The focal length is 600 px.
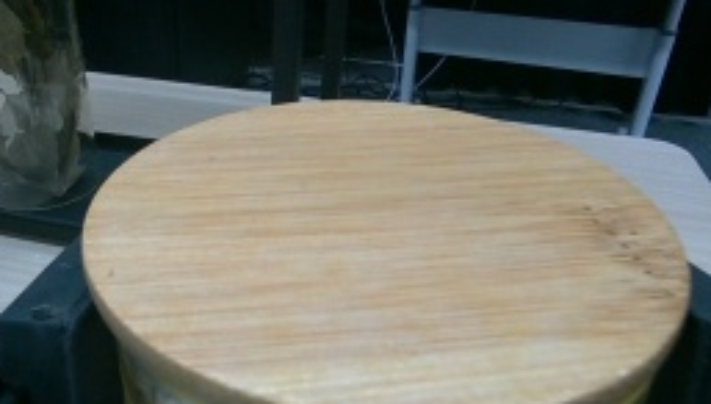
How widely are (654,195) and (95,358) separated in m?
0.420

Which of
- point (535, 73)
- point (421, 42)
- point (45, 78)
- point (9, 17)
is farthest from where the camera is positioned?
point (535, 73)

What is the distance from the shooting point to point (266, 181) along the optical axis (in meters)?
0.079

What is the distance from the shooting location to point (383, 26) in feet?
7.363

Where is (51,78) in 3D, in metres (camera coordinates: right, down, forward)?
(-0.158, -0.064, 0.299)

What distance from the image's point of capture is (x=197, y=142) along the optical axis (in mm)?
87

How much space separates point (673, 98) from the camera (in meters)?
2.225

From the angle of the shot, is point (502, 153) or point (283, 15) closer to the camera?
point (502, 153)

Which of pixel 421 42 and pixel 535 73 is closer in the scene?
pixel 421 42

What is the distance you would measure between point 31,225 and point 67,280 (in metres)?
0.284

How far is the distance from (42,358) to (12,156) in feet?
0.946

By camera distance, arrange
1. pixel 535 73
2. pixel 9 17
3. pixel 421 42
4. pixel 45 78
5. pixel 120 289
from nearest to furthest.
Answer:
pixel 120 289 → pixel 9 17 → pixel 45 78 → pixel 421 42 → pixel 535 73

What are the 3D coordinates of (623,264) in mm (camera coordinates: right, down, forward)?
(30, 7, 69)

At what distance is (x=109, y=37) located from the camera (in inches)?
68.25

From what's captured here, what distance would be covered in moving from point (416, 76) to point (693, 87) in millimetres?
968

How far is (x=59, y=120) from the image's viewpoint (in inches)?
12.19

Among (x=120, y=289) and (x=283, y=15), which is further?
(x=283, y=15)

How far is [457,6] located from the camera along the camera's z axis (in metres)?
2.043

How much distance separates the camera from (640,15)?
6.584 ft

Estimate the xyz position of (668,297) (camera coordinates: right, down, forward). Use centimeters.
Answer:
(3.2, 1.0, 6.5)

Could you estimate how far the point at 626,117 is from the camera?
227.3 centimetres

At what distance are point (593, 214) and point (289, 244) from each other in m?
0.039
